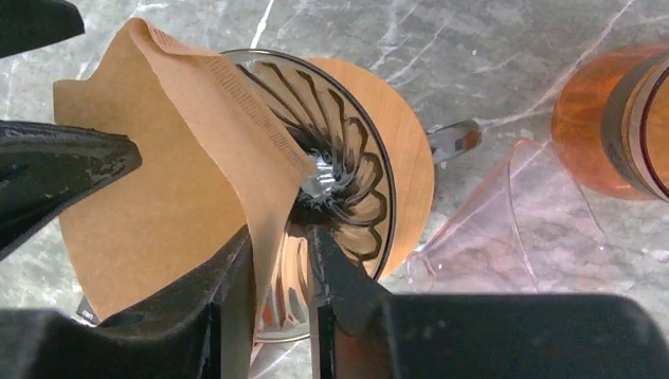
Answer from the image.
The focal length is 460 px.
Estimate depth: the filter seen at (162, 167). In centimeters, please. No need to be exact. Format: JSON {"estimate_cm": 16}
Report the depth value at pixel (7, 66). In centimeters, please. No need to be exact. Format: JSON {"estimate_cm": 41}
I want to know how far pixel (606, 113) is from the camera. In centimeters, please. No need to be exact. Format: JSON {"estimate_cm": 22}
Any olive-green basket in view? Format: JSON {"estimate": false}
